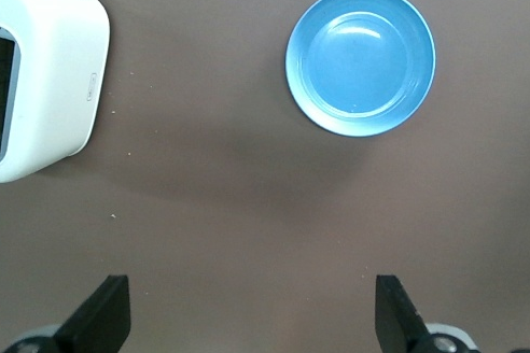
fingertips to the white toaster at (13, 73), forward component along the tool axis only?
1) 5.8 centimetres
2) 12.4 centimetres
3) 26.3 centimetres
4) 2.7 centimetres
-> 3
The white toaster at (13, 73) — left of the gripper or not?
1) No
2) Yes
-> 2
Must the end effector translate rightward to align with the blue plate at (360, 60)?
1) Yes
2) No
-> 1
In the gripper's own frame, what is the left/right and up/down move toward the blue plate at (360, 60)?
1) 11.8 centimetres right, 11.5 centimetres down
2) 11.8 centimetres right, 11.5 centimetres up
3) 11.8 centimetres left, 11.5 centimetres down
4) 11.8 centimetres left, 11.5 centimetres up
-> 2
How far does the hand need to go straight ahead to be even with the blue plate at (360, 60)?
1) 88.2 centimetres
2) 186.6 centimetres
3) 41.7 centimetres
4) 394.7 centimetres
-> 3
